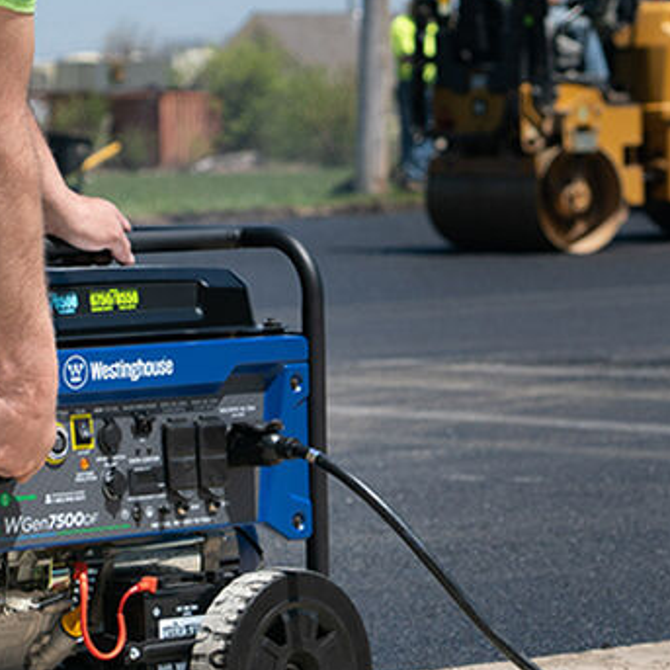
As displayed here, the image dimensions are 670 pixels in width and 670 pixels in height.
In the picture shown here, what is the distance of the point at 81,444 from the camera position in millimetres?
4135

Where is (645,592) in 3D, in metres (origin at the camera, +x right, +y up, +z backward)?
(0.75, -0.62, -6.42)

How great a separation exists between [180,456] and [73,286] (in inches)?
13.9

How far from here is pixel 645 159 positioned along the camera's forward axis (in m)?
19.1

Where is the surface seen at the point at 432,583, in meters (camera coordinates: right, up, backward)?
(0.24, -0.61, -6.55)

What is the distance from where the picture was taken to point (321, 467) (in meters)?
4.40

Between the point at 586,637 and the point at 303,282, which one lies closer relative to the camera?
the point at 303,282

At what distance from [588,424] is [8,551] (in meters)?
5.69

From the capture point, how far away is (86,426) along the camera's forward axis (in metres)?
4.15

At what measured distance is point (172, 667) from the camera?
4242 mm

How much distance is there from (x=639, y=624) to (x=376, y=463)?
2526mm

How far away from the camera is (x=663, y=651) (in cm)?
555

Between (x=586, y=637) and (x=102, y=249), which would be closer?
(x=102, y=249)

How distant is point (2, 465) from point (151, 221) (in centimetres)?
1887

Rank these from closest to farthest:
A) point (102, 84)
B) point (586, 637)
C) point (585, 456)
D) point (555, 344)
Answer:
point (586, 637)
point (585, 456)
point (555, 344)
point (102, 84)

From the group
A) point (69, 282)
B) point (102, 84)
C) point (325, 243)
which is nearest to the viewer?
point (69, 282)

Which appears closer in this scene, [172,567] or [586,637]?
[172,567]

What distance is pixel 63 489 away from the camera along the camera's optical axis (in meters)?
4.11

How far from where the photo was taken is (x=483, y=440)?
29.9 feet

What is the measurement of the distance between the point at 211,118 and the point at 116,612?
7136 cm

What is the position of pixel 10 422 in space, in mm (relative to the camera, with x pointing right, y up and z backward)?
(-469, -128, -3781)

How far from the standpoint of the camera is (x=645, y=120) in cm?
1905

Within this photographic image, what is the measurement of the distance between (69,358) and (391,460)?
4.53m
